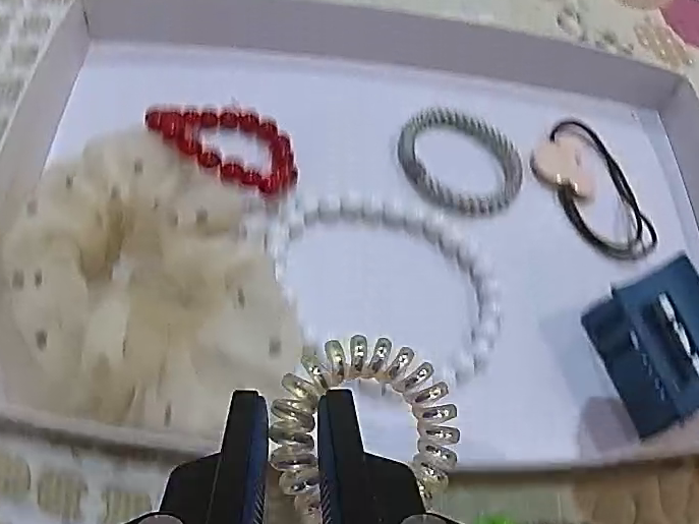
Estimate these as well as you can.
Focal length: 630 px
In reality, the cream scrunchie is 4 in wide.
The range from the camera to the white tray is 12 in.
The distance between the lens and the cream scrunchie is 8 in.
